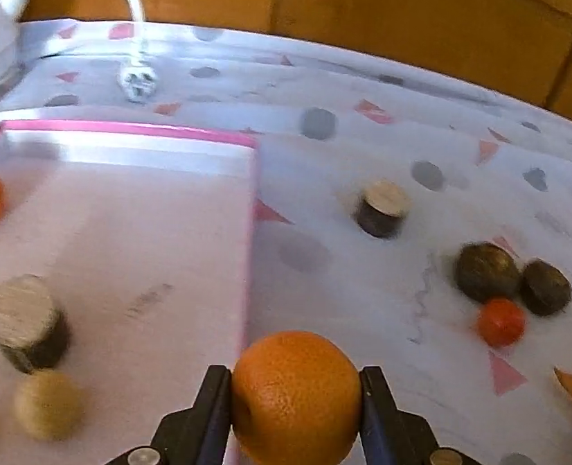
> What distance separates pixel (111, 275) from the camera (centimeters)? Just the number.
20.3
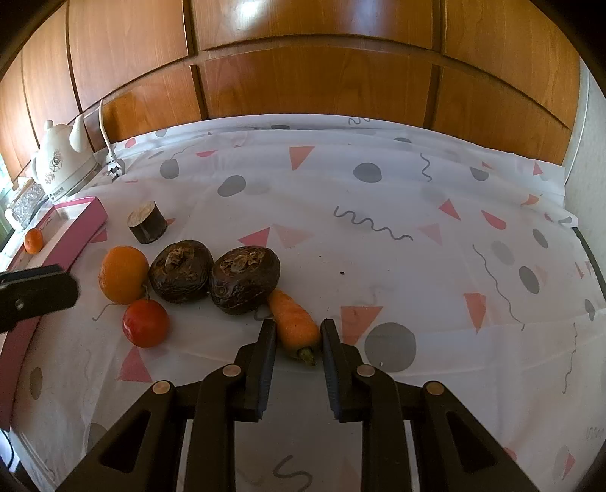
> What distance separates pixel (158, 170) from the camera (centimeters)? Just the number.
24.3
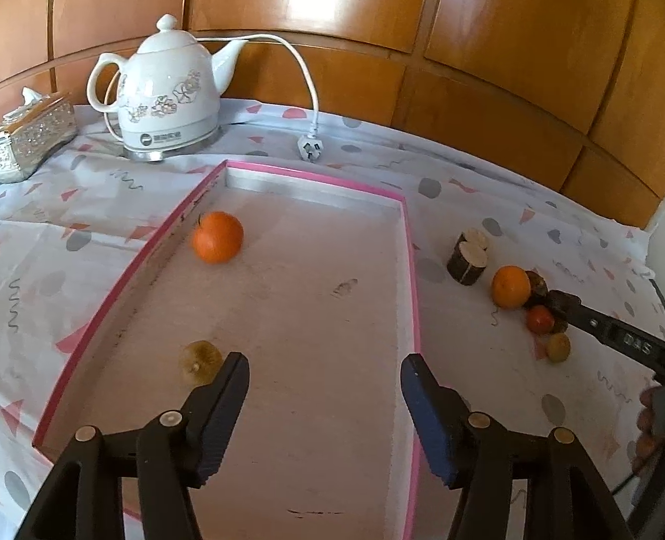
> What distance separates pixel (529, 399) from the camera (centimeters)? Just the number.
18.9
